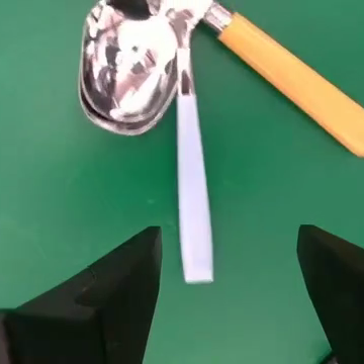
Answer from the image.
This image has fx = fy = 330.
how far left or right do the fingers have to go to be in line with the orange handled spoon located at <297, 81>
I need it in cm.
3 centimeters to the right.

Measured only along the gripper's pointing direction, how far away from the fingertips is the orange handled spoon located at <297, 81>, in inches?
2 inches.

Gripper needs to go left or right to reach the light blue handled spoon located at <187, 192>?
Left.

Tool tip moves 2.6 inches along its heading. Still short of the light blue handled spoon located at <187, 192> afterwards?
Nope.

